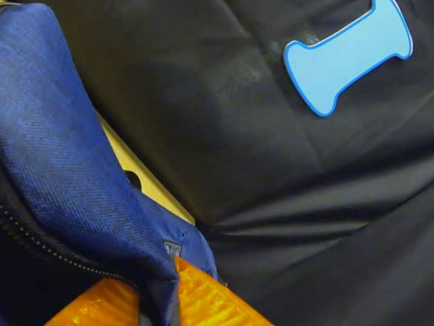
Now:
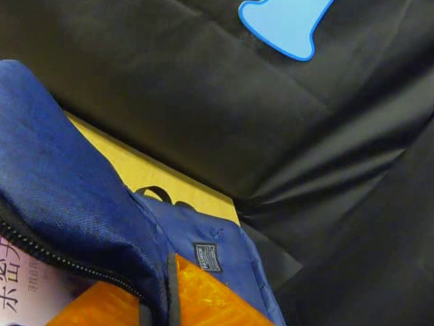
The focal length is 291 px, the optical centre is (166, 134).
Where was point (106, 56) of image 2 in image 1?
[139, 42]
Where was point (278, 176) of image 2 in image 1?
[246, 213]
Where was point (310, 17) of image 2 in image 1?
[344, 78]
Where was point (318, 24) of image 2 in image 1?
[348, 86]
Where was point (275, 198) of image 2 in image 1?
[237, 232]
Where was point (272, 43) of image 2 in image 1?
[301, 89]
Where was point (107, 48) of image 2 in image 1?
[144, 34]
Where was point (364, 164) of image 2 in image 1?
[327, 226]
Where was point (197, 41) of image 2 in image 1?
[234, 60]
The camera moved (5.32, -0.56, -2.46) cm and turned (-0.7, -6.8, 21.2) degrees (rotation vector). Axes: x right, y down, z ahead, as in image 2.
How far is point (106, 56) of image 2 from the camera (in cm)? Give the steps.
In image 1: (139, 42)
Lens distortion: too large to triangulate
Estimated depth ≈ 49.0 cm
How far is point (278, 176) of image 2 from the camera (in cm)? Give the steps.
In image 1: (246, 213)
Lens distortion: too large to triangulate
Estimated depth ≈ 57.5 cm
